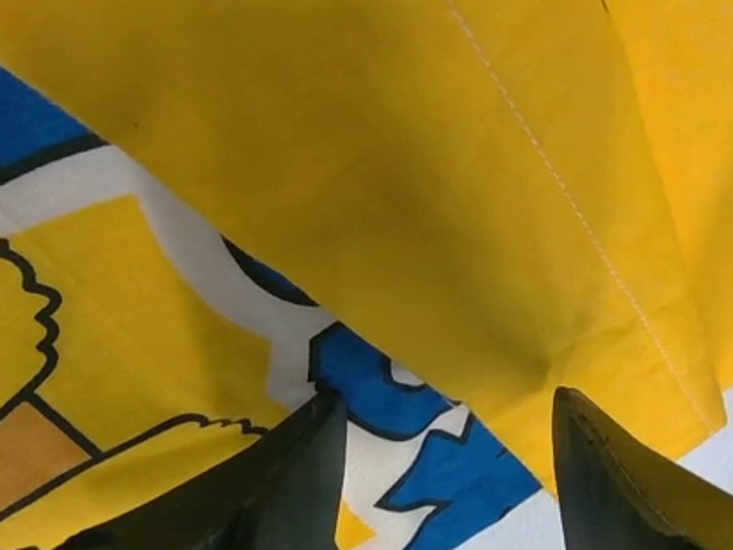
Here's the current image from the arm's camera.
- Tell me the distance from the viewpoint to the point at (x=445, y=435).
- 15.9 centimeters
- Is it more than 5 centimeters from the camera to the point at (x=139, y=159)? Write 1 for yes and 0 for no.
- 1
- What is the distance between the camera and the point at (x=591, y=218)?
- 13.0 centimeters
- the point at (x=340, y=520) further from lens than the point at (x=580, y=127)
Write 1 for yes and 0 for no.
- 1
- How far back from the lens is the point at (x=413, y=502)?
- 17.3 centimeters
